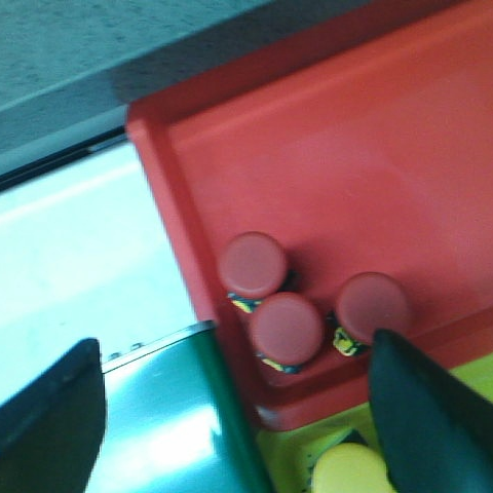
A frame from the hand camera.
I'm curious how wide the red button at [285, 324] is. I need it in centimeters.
3.7 cm.
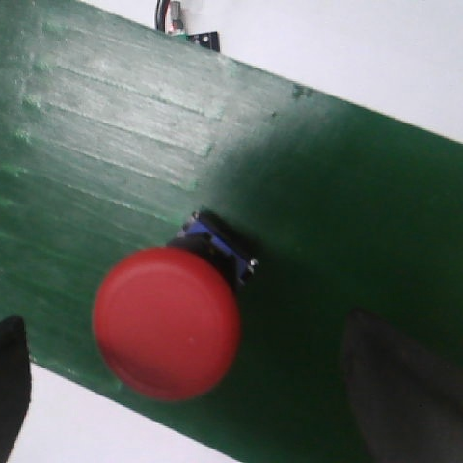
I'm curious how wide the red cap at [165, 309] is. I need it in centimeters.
3.6 cm.
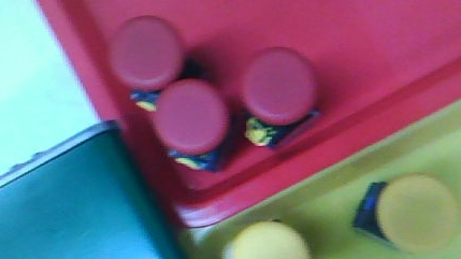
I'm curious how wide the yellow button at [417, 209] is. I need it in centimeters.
3.7 cm.
